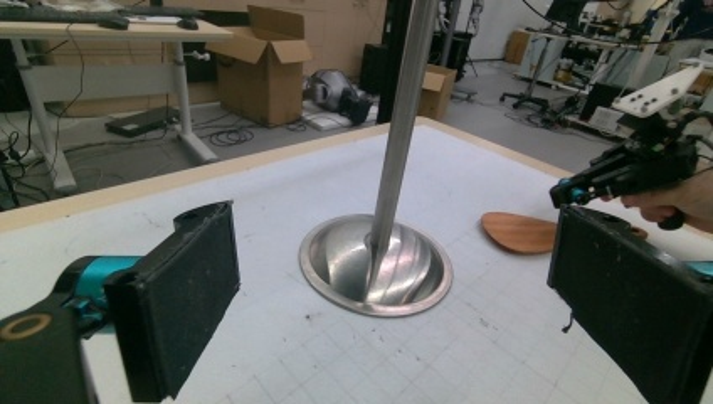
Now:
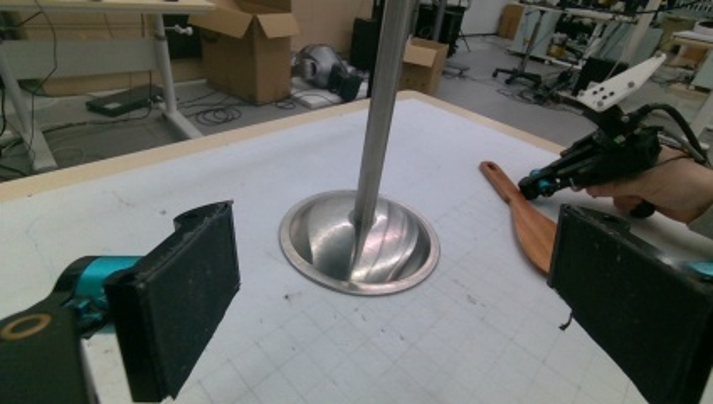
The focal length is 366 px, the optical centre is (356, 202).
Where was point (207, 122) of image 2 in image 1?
[221, 143]
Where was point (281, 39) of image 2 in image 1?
[294, 64]
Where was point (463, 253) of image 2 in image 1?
[475, 277]
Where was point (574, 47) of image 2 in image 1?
[580, 73]
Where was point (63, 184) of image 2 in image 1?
[96, 205]
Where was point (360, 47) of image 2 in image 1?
[370, 72]
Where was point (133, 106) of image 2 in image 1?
[150, 127]
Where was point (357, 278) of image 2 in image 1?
[373, 300]
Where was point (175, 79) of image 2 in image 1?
[191, 102]
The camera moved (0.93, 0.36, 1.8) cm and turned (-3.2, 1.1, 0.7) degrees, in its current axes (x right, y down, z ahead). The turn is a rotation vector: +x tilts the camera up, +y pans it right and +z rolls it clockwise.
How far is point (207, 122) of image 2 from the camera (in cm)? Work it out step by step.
In image 1: (221, 143)
Lens distortion: small
Without the rotation = (221, 143) rotated by (3.2, -1.1, -0.7) degrees = (211, 123)
Shift in x = 211 - 207 = 4 px, too small to triangulate
Depth ≈ 204.4 cm
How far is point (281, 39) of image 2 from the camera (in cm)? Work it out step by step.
In image 1: (294, 64)
Lens distortion: small
Without the rotation = (294, 64) rotated by (3.2, -1.1, -0.7) degrees = (283, 40)
Shift in x = 283 - 281 = 2 px, too small to triangulate
Depth ≈ 223.9 cm
